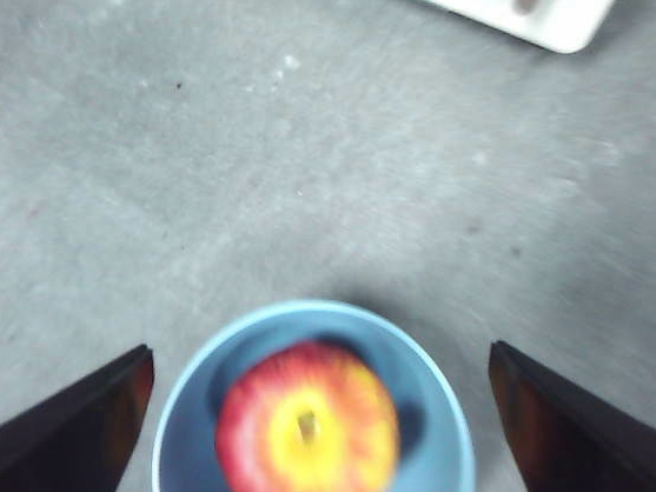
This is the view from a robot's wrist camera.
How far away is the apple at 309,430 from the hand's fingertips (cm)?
8.5 cm
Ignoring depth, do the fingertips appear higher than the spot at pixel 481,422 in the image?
yes
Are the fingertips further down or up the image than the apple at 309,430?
up
